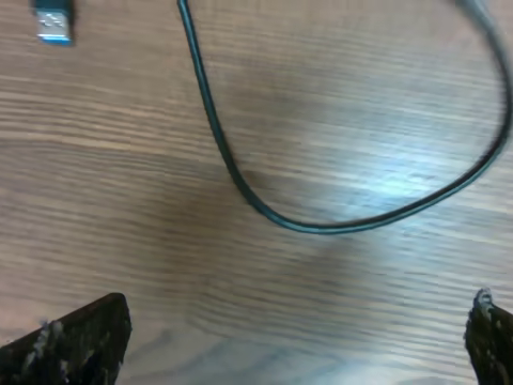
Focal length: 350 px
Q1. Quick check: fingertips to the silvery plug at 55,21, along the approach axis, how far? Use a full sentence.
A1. Ignoring sideways offset, the silvery plug at 55,21 is ahead of the fingertips along the approach axis by 12.6 centimeters.

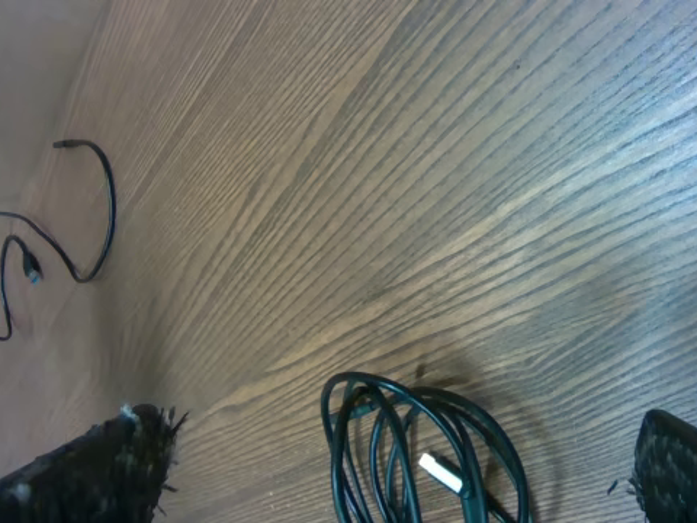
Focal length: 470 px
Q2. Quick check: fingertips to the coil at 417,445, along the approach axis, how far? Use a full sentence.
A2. Ignoring sideways offset, the coil at 417,445 is ahead of the fingertips along the approach axis by 14.2 centimeters.

